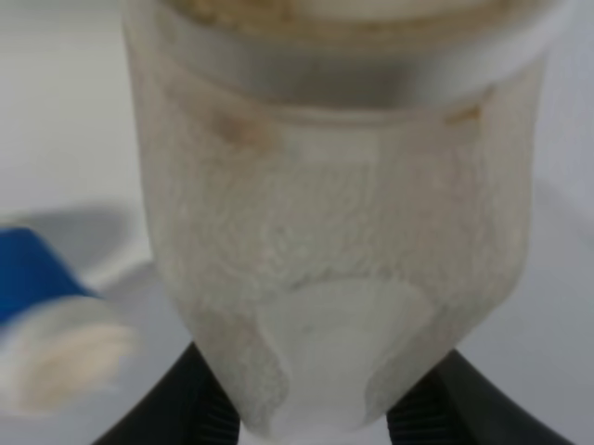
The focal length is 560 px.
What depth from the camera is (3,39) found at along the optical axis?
23.8cm

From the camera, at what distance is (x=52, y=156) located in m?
0.308

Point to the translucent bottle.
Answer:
(335, 233)

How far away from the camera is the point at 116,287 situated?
47.3cm

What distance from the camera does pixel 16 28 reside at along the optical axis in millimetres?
237

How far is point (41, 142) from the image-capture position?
11.61 inches

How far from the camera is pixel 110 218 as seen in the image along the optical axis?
1.275ft

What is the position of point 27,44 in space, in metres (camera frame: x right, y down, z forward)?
(-0.117, -0.077, 0.246)

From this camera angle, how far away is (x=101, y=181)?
0.351m

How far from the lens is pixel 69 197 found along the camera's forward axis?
344 mm

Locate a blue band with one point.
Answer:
[30, 274]
